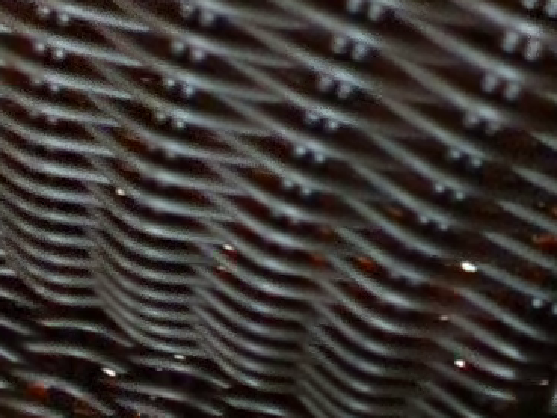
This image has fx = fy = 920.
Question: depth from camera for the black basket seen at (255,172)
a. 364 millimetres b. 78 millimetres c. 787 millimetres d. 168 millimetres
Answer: d

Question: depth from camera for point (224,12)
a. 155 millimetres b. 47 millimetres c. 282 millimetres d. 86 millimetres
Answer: a

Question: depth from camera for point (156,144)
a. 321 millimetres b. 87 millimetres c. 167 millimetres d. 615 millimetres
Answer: c

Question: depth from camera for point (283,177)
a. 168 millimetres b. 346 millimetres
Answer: a

